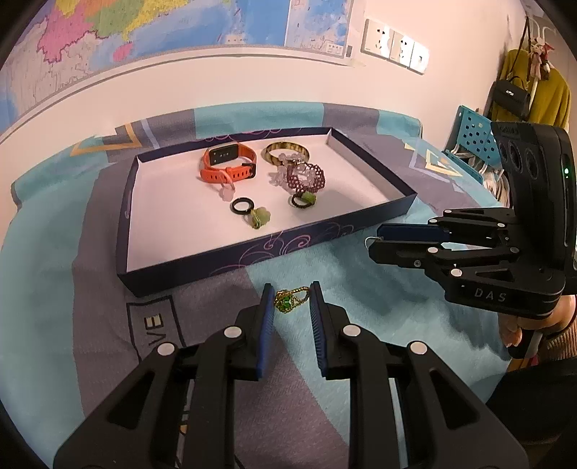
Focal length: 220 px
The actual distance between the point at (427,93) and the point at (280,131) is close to 56.0 centimetres.
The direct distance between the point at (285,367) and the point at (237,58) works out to 41.8 centimetres.
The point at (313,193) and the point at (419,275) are 14.2 centimetres apart.
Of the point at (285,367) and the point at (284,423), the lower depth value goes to the point at (284,423).
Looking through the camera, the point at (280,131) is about 29.8 centimetres away.
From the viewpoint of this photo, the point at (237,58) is 27.9 centimetres away.
